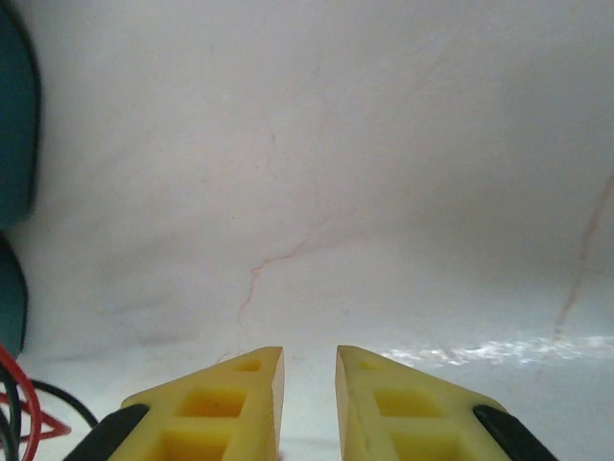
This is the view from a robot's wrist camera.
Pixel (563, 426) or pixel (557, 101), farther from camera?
Pixel (563, 426)
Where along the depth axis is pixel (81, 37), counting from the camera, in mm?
170 mm
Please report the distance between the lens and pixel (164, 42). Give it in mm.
145 mm
